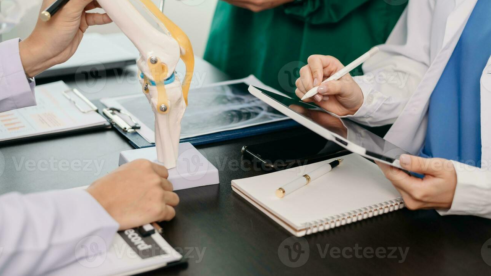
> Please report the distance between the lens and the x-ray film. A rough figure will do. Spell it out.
one hundred twenty-nine centimetres
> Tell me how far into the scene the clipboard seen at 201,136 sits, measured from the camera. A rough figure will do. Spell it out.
one hundred eighteen centimetres
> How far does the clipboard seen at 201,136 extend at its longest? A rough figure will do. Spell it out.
thirty centimetres
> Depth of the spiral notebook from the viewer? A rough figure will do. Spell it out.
one hundred two centimetres
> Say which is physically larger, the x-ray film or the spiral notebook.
the x-ray film
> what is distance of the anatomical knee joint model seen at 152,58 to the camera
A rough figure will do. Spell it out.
one hundred two centimetres
